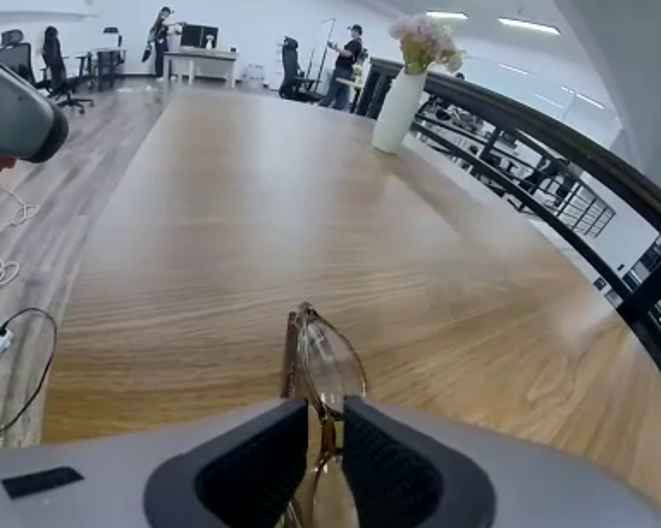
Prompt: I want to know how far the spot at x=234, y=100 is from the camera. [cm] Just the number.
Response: 59.3

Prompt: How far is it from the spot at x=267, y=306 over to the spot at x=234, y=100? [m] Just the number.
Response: 0.660

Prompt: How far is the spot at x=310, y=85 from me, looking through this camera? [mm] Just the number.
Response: 3177

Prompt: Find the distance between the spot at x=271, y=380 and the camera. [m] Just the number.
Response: 0.129

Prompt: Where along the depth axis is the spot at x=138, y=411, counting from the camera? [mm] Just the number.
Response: 95

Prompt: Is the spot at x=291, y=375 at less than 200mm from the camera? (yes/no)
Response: Yes

